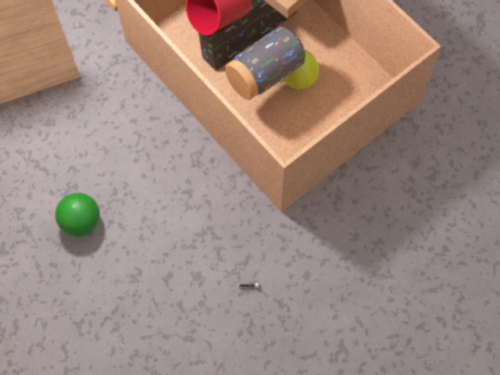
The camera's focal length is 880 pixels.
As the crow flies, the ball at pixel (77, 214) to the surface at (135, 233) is 0.10 meters.
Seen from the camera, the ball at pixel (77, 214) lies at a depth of 1.30 meters.
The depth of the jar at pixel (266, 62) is 1.31 meters.
